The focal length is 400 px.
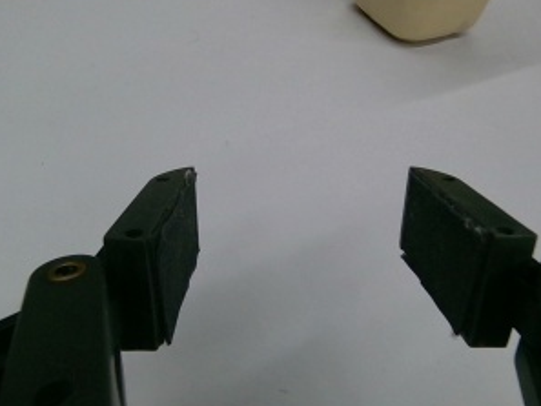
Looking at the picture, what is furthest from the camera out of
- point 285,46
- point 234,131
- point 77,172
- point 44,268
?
point 285,46

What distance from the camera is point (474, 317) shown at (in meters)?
0.08

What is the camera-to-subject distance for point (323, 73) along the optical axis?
0.25m

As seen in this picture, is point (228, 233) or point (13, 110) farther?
point (13, 110)

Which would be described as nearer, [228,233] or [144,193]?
[144,193]

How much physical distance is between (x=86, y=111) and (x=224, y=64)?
0.289ft

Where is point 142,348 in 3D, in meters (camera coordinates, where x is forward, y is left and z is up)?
(0.079, 0.025, -0.029)

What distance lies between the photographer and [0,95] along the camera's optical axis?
20.4cm

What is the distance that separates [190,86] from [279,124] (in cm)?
5.8

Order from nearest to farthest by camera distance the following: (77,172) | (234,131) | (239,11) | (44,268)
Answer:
(44,268)
(77,172)
(234,131)
(239,11)

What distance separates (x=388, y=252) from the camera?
6.75 inches

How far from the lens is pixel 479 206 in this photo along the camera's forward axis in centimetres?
8.5

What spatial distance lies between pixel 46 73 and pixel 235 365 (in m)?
0.19

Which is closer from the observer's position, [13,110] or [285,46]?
[13,110]

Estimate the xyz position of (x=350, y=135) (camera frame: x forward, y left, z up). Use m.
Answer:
(0.217, -0.044, 0.037)

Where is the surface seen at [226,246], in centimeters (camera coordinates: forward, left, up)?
(16.3, 1.8, -1.8)

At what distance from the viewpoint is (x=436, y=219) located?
0.09m

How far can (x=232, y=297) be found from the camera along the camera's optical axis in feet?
0.49

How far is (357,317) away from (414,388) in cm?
3.0

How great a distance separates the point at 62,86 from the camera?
8.43 inches

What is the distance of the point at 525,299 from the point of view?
7.4 centimetres

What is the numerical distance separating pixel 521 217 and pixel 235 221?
14.2 centimetres
